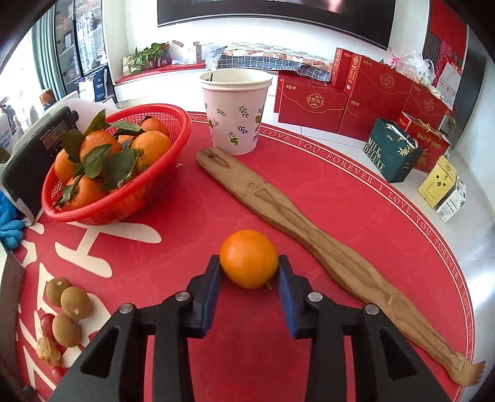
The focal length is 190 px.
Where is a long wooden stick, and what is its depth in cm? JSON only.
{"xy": [348, 268], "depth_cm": 12.0}
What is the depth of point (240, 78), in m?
0.169
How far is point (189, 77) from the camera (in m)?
1.097
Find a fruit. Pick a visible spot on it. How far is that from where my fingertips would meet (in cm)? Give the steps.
Where the fingertips would meet: pixel (250, 264), depth ≈ 12.9 cm
Fruit: pixel (248, 256), depth ≈ 10.1 cm
Ahead = object depth - fingertip depth = 10.1 - 12.9 = -2.8 cm
Right of the fingertips ≈ -0.2 cm
Down from the fingertips ≈ -1.2 cm
Total distance = √(ahead² + right² + down²) = √((-2.8)² + (-0.2)² + (-1.2)²) = 3.1 cm
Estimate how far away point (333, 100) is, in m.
0.895
